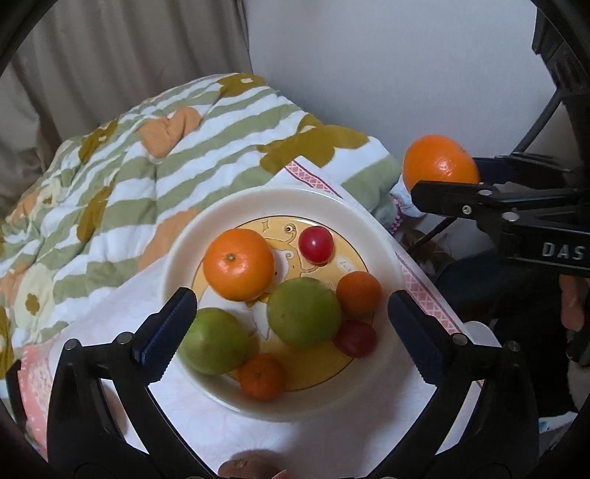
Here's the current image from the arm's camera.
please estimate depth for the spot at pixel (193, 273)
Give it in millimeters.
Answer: Approximately 192 millimeters.
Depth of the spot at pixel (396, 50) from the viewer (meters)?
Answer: Estimated at 0.417 meters.
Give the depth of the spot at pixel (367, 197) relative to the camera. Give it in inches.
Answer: The spot at pixel (367, 197) sits about 16.4 inches away.
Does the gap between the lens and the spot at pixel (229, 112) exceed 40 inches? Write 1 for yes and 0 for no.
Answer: 0
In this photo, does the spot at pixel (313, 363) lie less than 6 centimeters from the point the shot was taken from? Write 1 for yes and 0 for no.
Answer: 0
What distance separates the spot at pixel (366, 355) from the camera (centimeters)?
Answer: The spot at pixel (366, 355) sits about 15.0 centimeters away.
